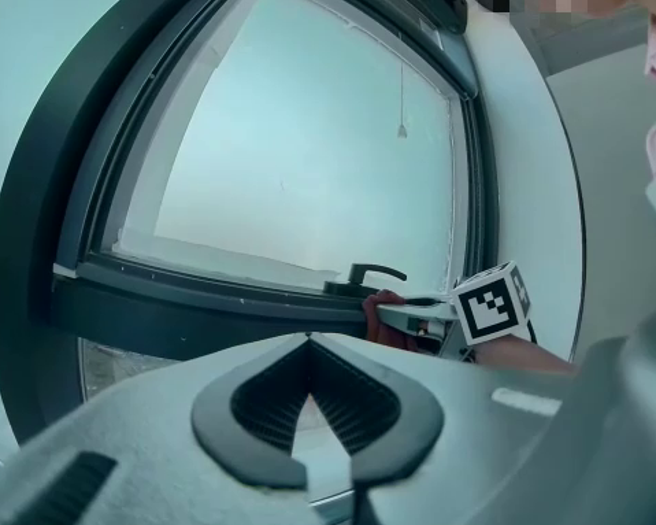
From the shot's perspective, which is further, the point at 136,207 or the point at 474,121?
the point at 474,121

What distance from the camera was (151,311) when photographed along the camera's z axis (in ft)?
0.612

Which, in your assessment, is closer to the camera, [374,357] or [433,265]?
[374,357]

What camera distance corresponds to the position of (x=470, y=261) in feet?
1.808

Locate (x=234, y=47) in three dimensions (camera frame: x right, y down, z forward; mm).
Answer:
(-166, -405, 243)

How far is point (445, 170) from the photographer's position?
22.70 inches

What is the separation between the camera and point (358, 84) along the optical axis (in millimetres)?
386

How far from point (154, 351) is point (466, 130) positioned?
95.6cm

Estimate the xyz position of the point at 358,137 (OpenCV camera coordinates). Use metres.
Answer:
(0.070, -0.263, 0.393)

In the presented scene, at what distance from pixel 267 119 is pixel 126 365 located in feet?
1.527

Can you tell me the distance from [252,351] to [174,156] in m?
0.307

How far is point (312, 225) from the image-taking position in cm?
35.5

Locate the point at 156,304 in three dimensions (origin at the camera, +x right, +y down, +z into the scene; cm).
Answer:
(-19.0, 5.4, 18.8)

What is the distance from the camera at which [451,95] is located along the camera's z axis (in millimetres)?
568

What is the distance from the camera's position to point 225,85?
0.821 feet

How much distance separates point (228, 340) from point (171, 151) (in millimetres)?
283

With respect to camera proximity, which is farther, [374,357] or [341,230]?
[341,230]

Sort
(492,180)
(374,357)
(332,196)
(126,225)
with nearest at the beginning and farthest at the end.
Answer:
(374,357)
(126,225)
(332,196)
(492,180)

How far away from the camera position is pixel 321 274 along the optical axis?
1.209ft

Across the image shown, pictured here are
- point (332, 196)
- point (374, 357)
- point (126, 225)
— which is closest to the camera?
point (374, 357)

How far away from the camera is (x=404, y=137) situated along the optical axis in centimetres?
47.0

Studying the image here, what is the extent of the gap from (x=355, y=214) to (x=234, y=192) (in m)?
0.229

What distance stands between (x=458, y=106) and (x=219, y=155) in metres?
0.829
